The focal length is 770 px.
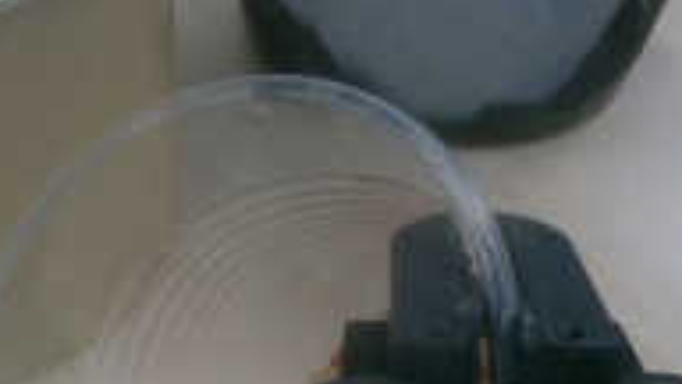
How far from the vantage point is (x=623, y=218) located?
29.6 centimetres

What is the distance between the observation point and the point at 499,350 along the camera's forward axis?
0.082m

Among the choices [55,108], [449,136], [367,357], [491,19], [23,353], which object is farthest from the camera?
[449,136]

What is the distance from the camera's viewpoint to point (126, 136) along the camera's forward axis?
0.477 ft

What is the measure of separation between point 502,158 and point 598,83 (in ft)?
0.162

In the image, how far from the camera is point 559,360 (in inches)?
2.96

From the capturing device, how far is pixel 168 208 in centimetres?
16.3

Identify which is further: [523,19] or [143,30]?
[523,19]

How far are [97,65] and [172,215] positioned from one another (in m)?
0.041

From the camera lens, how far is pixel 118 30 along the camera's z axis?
0.179 metres

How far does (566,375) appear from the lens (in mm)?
75

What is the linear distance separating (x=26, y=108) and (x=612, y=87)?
0.777 ft

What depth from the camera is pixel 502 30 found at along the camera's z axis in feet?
0.894

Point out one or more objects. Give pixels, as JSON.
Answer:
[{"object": "clear plastic cup", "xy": [236, 332]}]

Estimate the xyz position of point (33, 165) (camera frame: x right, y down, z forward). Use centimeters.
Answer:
(-7.0, -0.6, 18.3)

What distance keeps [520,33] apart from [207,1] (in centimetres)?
15.6

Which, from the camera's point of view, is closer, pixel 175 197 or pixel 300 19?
pixel 175 197

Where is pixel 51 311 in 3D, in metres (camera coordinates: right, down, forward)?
(-0.055, 0.023, 0.152)
